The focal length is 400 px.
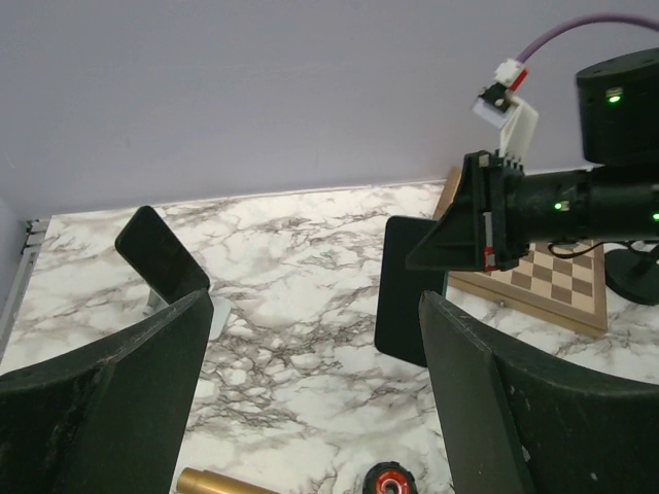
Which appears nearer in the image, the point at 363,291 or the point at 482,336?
the point at 482,336

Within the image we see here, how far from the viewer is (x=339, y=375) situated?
530mm

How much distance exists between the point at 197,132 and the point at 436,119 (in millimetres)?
415

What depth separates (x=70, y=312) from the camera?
0.563m

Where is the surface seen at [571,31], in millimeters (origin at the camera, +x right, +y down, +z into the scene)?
(394, -363, 655)

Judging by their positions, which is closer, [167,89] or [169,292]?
[169,292]

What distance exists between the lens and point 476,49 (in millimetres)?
643

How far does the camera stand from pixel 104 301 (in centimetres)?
57.8

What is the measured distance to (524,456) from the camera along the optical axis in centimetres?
7.1

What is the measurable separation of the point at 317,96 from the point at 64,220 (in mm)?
475

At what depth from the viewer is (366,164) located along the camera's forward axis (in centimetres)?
76.6

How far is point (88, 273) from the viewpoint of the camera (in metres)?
0.609

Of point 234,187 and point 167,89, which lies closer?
point 167,89

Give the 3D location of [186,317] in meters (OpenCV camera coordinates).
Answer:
(-0.045, 0.020, 0.126)

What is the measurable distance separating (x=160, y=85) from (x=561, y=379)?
2.101 ft

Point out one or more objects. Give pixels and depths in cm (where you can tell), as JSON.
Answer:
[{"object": "black slab", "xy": [160, 252], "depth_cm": 47.7}, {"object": "white holder", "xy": [218, 320]}]

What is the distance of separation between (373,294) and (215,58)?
1.356 ft

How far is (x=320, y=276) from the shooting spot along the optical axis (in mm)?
636
